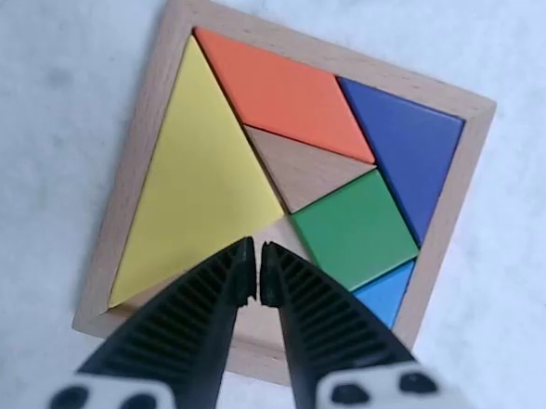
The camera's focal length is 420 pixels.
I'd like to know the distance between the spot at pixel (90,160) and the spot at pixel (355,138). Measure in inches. About 4 in.
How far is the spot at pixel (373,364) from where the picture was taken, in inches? Somewhere near 3 in.
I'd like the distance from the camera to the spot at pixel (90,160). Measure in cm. That's 16 cm.
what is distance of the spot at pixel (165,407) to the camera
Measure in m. About 0.07 m.
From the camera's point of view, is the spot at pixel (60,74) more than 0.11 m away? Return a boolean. true
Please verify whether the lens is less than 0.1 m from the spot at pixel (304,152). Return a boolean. false
